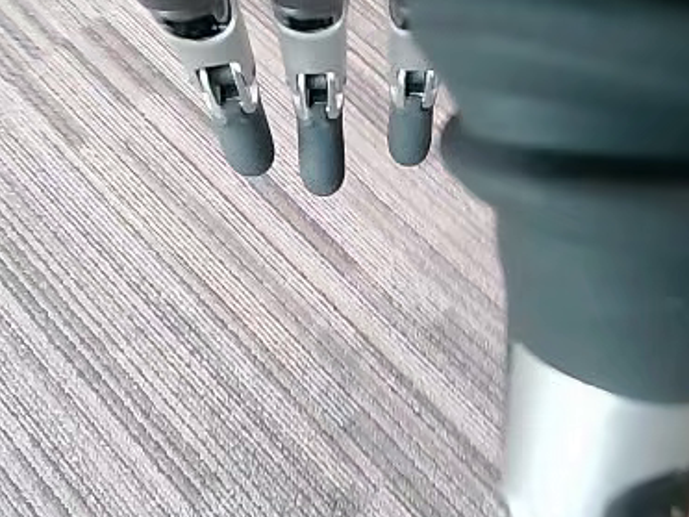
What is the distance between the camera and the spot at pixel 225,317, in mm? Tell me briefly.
419 mm, roughly.
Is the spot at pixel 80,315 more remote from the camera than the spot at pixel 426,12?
yes
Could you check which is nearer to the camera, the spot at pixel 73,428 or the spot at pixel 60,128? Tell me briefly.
The spot at pixel 73,428 is closer.
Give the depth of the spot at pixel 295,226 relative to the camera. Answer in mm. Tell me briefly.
445 mm or so.
